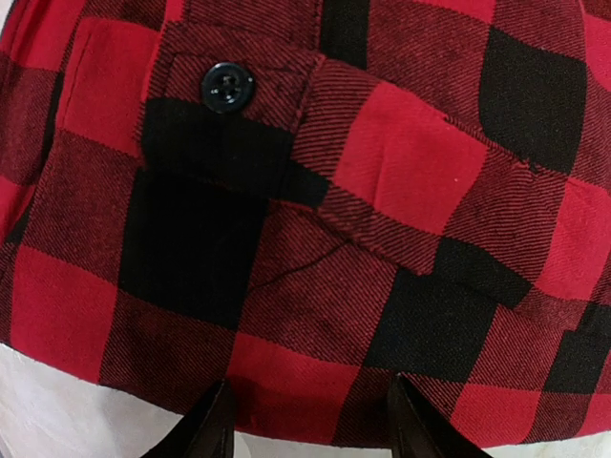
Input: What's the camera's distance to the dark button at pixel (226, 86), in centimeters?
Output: 7.7cm
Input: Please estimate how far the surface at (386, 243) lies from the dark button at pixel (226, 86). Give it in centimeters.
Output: 5.9cm
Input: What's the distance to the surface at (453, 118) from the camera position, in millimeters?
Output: 84mm
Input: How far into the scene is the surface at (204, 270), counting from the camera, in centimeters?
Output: 8.8cm
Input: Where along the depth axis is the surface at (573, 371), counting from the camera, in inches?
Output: 3.7in
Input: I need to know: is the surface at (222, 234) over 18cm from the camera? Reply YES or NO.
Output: NO
